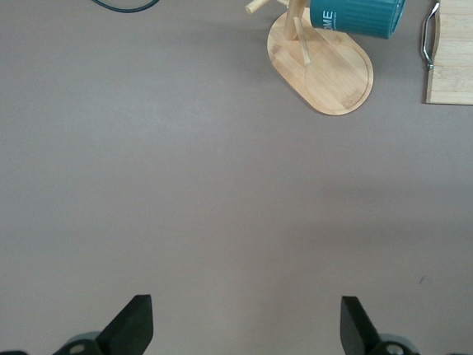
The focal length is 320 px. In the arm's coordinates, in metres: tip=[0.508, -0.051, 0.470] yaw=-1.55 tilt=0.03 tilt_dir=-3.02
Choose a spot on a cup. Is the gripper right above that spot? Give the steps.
Cup: pixel (359, 13)
Where the gripper would land: (260, 197)
Offset right in the picture ~ 0.124 m
Offset up in the picture ~ 0.241 m
Picture right, in the arm's axes = (cos(yaw), sin(yaw)) = (cos(-1.55), sin(-1.55)) = (0.021, -1.000)
Picture up, in the arm's axes = (-sin(yaw), cos(yaw)) = (1.000, 0.021)
Move = offset right * picture right + offset up * picture up = 0.124 * (0.021, -1.000) + 0.241 * (1.000, 0.021) = (0.244, -0.119) m
New position = tip + move = (0.508, -0.051) + (0.244, -0.119) = (0.752, -0.170) m
Length of the move = sqrt(0.244**2 + (-0.119)**2) = 0.271 m
Lined up (within 0.02 m)? 0.271 >= 0.02, so no
